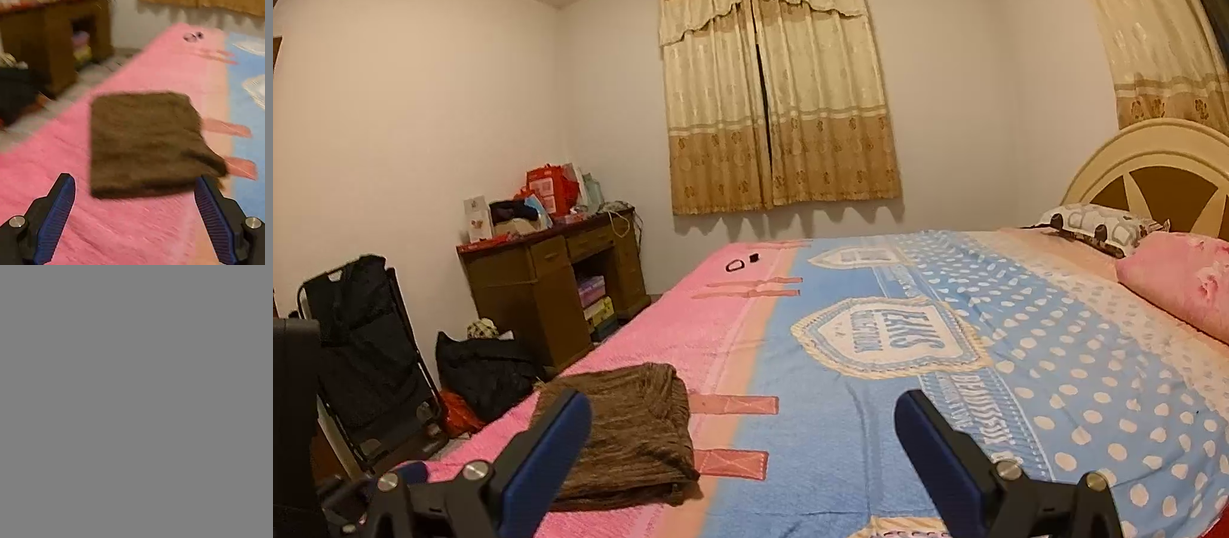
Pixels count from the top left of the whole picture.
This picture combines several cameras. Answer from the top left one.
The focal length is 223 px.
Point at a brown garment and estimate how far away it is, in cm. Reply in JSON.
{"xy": [150, 145], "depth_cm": 34.3}
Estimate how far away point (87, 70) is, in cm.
219.4
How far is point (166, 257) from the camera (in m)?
0.227
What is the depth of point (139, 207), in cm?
28.6
